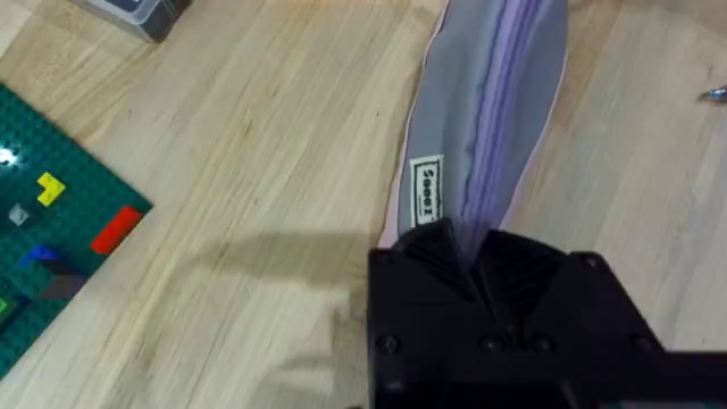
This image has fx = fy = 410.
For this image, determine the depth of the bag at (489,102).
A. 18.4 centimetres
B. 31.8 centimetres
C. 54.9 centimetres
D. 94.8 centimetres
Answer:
A
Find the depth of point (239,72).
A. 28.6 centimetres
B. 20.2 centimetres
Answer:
A
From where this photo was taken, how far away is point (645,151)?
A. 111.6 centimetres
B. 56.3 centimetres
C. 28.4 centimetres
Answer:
C
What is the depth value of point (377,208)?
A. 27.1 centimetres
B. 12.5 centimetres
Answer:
A
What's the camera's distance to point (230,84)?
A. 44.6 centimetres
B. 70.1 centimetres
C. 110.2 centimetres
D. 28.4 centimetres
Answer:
D
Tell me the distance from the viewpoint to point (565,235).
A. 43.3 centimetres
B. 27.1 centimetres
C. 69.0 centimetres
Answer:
B
